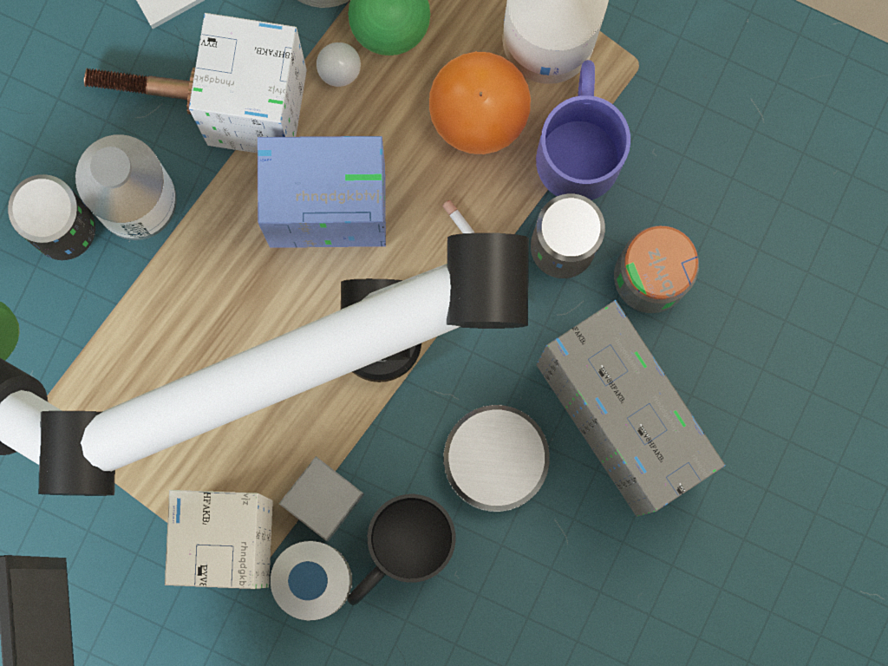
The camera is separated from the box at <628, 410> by 2.1 metres.
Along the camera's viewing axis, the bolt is 2.3 metres out.
